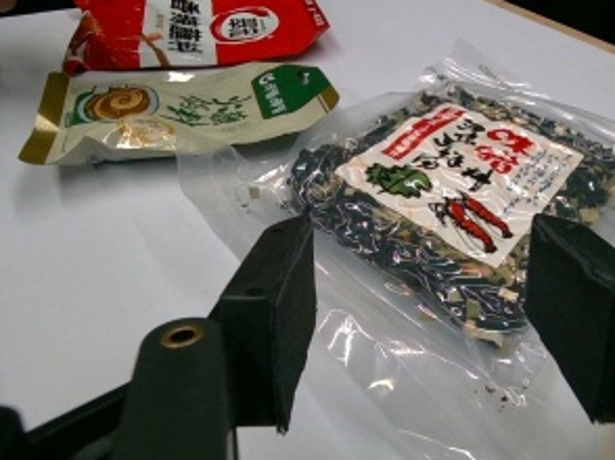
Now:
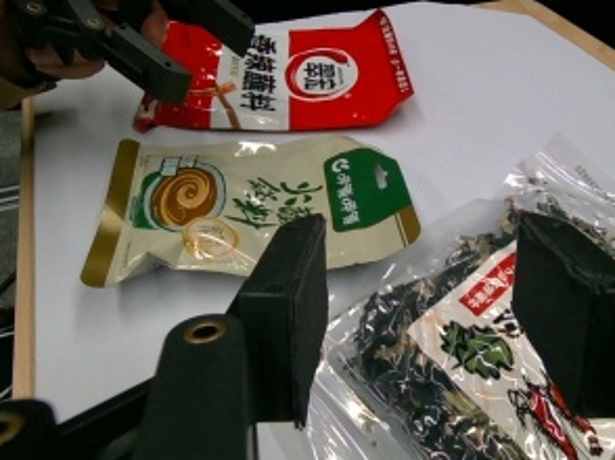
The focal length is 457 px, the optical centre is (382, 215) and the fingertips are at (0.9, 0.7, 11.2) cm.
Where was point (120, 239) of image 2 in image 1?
[56, 139]
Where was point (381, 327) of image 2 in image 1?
[311, 172]
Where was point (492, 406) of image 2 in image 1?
[415, 215]
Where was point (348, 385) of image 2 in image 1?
[285, 217]
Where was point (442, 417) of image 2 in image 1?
[372, 226]
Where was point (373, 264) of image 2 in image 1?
[299, 132]
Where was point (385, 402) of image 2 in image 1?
[321, 226]
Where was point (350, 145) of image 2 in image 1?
[274, 65]
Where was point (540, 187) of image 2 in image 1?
[449, 80]
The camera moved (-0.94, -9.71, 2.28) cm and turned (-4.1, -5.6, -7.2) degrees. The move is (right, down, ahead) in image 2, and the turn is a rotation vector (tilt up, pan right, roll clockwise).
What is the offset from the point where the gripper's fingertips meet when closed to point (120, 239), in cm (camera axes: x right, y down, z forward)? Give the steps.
Match in image 1: (56, 139)
Lens distortion: small
With the camera's turn undone = (56, 139) rotated by (4.1, 5.6, 7.2) degrees = (128, 75)
Shift in y = 75 - 239 = -164 px
Pixels from centre = 75 - 215 = -140 px
Depth = (focal length * move down - pixels from centre * move ahead) / shift = (457 * (-9.71) - (-140) * 2.28) / (-164) = (-4437.47 - (-319.2)) / (-164) = -4118.27 / (-164) = 25.1 cm
Right of the camera = (x - centre x) * depth / focal length = (120 - 382) * 25.1 / 457 = -14.4 cm
Down from the camera = (y - centre y) * depth / focal length = (239 - 215) * 25.1 / 457 = 1.3 cm
Offset = (right, down, depth) - fingertips = (-14.4, 1.3, 25.1) - (0.9, 0.7, 11.2) = (-15.3, 0.6, 13.9) cm
If I closed now, would that point be between the fingertips? no
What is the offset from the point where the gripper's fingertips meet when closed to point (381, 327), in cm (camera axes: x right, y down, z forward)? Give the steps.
Match in image 1: (311, 172)
Lens distortion: small
With the camera's turn undone = (311, 172) rotated by (4.1, 5.6, 7.2) degrees = (364, 134)
Shift in y = 134 - 327 = -193 px
Pixels from centre = 134 - 215 = -81 px
Depth = (focal length * move down - pixels from centre * move ahead) / shift = (457 * (-9.71) - (-81) * 2.28) / (-193) = (-4437.47 - (-184.68)) / (-193) = -4252.79 / (-193) = 22.0 cm
Right of the camera = (x - centre x) * depth / focal length = (381 - 382) * 22.0 / 457 = 0.0 cm
Down from the camera = (y - centre y) * depth / focal length = (327 - 215) * 22.0 / 457 = 5.4 cm
Offset = (right, down, depth) - fingertips = (0.0, 5.4, 22.0) - (0.9, 0.7, 11.2) = (-0.9, 4.7, 10.8) cm
If I closed now, would that point be between the fingertips? no
